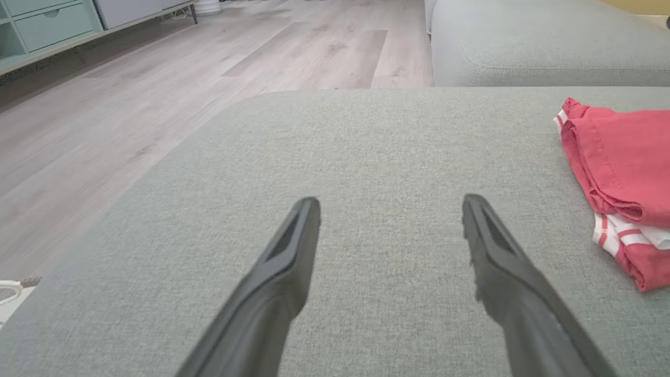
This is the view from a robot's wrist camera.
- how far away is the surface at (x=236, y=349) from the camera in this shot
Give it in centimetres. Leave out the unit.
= 6.5
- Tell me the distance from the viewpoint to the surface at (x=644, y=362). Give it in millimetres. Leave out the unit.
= 174
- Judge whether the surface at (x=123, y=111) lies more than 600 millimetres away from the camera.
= Yes
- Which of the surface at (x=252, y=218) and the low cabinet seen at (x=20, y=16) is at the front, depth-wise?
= surface at (x=252, y=218)
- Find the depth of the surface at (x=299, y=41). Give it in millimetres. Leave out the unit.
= 2261
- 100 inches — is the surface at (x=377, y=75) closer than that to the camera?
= Yes
